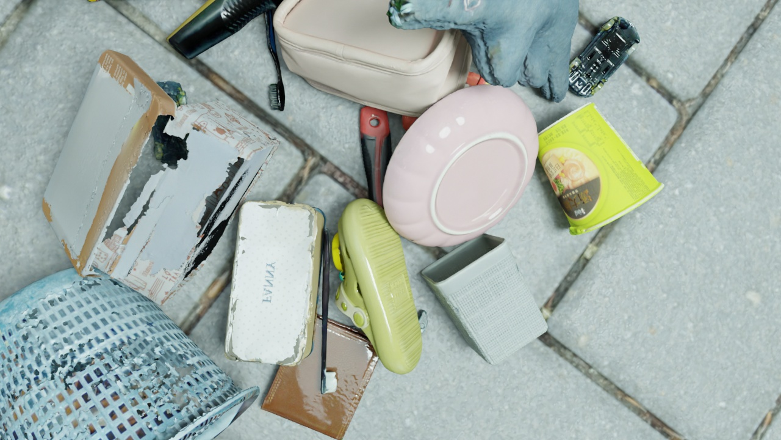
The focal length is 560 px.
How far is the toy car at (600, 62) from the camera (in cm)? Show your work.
Endpoints: (631, 23), (571, 91)
Real span ≈ 10.9 cm
Span in pixels = √((631 − 571)² + (91 − 23)²) = 91 px
Depth = focal length × real span ÷ span in pixels = 560 × 10.9 ÷ 91 = 67.1 cm
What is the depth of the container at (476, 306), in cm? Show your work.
Endpoints: (456, 247), (521, 347)
Real span ≈ 13.4 cm
Span in pixels = √((521 − 456)² + (347 − 247)²) = 119 px
Depth = focal length × real span ÷ span in pixels = 560 × 13.4 ÷ 119 = 63.1 cm
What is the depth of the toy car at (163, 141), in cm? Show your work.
Endpoints: (168, 80), (170, 167)
Real span ≈ 9.3 cm
Span in pixels = √((170 − 168)² + (167 − 80)²) = 87 px
Depth = focal length × real span ÷ span in pixels = 560 × 9.3 ÷ 87 = 59.9 cm
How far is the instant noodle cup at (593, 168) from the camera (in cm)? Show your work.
Endpoints: (561, 117), (621, 216)
Real span ≈ 13.1 cm
Span in pixels = √((621 − 561)² + (216 − 117)²) = 116 px
Depth = focal length × real span ÷ span in pixels = 560 × 13.1 ÷ 116 = 63.2 cm
